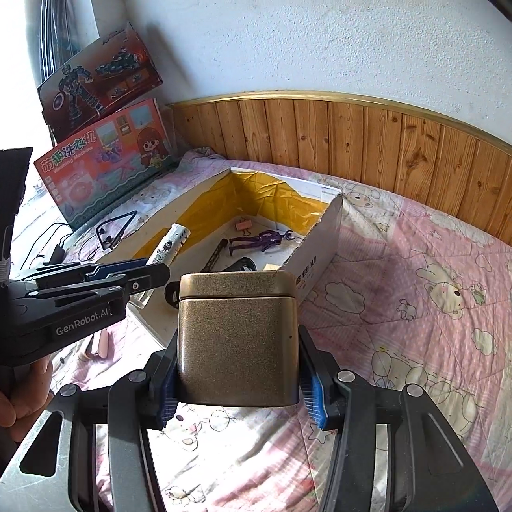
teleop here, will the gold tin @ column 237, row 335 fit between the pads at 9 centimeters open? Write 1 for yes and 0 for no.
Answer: 1
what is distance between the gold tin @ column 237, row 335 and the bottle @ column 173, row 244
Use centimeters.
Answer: 13.9 centimeters
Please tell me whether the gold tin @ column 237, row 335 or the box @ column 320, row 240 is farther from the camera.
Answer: The box
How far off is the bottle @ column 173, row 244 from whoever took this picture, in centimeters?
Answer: 20.4 centimeters
